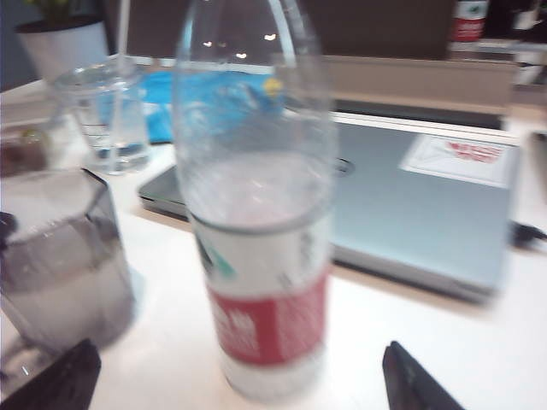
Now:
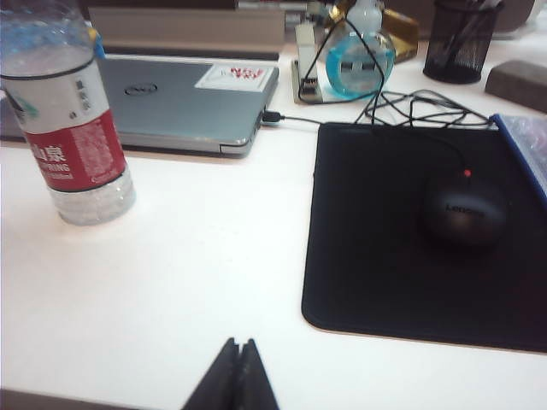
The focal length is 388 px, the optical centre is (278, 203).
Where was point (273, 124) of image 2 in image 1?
[524, 243]
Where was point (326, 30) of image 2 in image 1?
out of view
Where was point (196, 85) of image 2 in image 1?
[403, 167]
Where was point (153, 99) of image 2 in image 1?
[349, 184]
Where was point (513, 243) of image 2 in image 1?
out of view
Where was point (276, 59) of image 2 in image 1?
[499, 126]
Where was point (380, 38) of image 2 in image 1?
out of view
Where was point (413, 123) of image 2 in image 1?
out of view
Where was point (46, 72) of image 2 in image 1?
[262, 221]
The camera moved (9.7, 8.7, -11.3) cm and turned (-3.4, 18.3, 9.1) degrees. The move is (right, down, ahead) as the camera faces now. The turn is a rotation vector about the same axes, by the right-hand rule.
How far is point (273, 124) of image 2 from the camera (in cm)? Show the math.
Same point in image 1: (524, 243)
Lens distortion: small
With the camera's turn undone = (524, 243) rotated by (3.4, -18.3, -9.1) degrees = (376, 191)
Parallax in x = 376 - 273 = 103 px
Pixels from centre = 376 - 278 = 98 px
Depth = (focal length * move right - pixels from centre * move ahead) / parallax = (388 * 9.7 - 98 * (-11.3)) / 103 = (3763.6 - (-1107.4)) / 103 = 4871 / 103 = 47.3 cm
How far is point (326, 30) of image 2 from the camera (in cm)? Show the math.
Same point in image 1: out of view, so can't triangulate
Depth: about 72.9 cm
